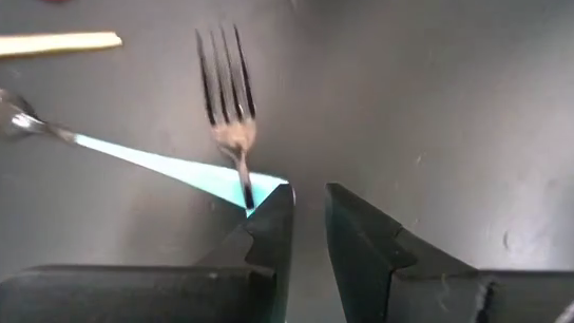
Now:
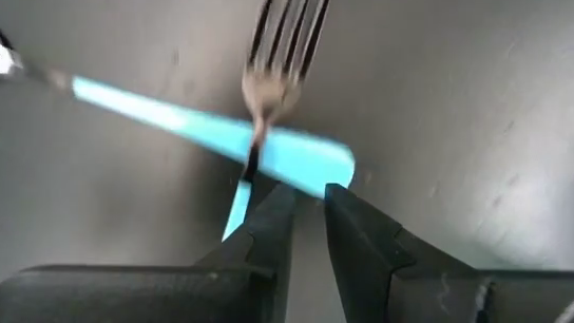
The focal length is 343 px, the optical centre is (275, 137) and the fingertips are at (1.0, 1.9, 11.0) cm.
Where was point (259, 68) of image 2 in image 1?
[219, 120]
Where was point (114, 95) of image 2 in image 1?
[109, 145]
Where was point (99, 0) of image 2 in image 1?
[101, 76]
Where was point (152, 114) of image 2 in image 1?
[141, 158]
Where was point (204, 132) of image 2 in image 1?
[184, 170]
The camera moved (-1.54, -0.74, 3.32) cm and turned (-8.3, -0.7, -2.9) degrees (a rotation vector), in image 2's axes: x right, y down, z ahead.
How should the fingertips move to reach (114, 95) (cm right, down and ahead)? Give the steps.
Match in image 1: (109, 145)
Lens distortion: small
With the camera's turn undone = (109, 145) rotated by (8.3, 0.7, 2.9) degrees = (114, 87)
Parallax in y = 87 - 95 = -8 px, too small to triangulate
Depth by eye: about 11.2 cm
Right of the camera = (x - centre x) * depth / focal length = (114 - 275) * 11.2 / 343 = -5.3 cm
Down from the camera = (y - centre y) * depth / focal length = (95 - 137) * 11.2 / 343 = -1.4 cm
Offset = (right, down, depth) - fingertips = (-5.3, -1.4, 11.2) - (1.0, 1.9, 11.0) = (-6.3, -3.3, 0.2) cm
Is that point where the fingertips would close? no
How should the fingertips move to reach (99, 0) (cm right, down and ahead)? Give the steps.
Match in image 1: (101, 76)
Lens distortion: small, but the point shifts too little to triangulate reliably
Depth by eye: about 11.0 cm
Right of the camera = (x - centre x) * depth / focal length = (99 - 275) * 11.0 / 343 = -5.6 cm
Down from the camera = (y - centre y) * depth / focal length = (0 - 137) * 11.0 / 343 = -4.4 cm
Offset = (right, down, depth) - fingertips = (-5.6, -4.4, 11.0) - (1.0, 1.9, 11.0) = (-6.6, -6.3, 0.0) cm
Is that point where the fingertips would close? no
